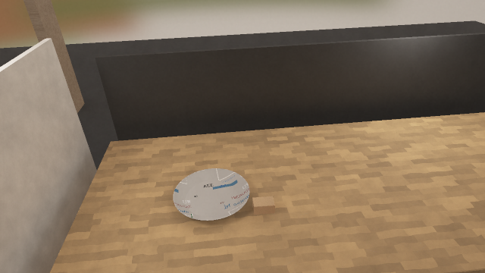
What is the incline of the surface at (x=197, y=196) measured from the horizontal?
0 degrees
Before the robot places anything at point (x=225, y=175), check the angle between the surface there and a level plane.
34 degrees
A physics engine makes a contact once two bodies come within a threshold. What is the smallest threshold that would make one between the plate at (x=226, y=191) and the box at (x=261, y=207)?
1.3 cm
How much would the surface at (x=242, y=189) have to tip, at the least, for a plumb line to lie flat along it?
56 degrees
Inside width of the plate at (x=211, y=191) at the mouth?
23.3 cm
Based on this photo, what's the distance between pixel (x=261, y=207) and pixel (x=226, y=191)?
14.9 cm
